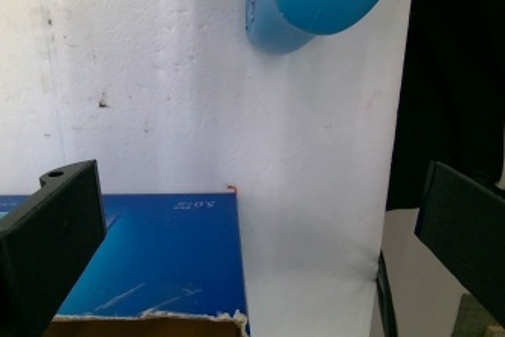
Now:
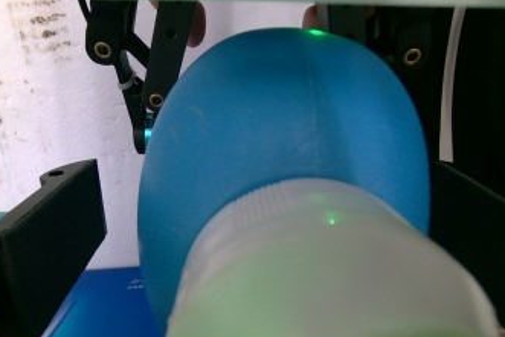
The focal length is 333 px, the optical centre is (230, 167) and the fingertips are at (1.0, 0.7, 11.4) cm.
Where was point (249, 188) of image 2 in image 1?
out of view
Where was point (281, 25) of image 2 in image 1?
out of view
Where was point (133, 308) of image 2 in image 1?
[179, 229]
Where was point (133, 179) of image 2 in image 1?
[185, 96]
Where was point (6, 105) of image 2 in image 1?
[58, 6]
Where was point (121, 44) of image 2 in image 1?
out of view
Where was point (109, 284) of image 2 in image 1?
[153, 206]
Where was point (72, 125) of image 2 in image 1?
[125, 32]
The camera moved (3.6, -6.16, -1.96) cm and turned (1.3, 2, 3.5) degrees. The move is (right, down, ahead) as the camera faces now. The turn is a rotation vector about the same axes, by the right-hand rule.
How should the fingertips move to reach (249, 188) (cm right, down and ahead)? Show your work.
Same point in image 1: out of view, so can't triangulate
Estimated depth ≈ 6.9 cm
Right of the camera = (x - centre x) · depth / focal length = (249 - 230) · 6.9 / 333 = 0.4 cm
Down from the camera = (y - centre y) · depth / focal length = (188 - 167) · 6.9 / 333 = 0.4 cm
Offset = (right, down, depth) - fingertips = (0.4, 0.4, 6.9) - (1.0, 0.7, 11.4) = (-0.6, -0.3, -4.5) cm
Between the fingers? maybe
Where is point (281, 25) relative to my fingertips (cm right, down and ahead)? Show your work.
Same point in image 1: out of view, so can't triangulate
Estimated depth ≈ 27.7 cm
Right of the camera ≈ 4.3 cm
Down from the camera ≈ -12.0 cm
Offset = (right, down, depth) - fingertips = (4.3, -12.0, 27.7) - (1.0, 0.7, 11.4) = (3.3, -12.7, 16.3) cm
Between the fingers? no
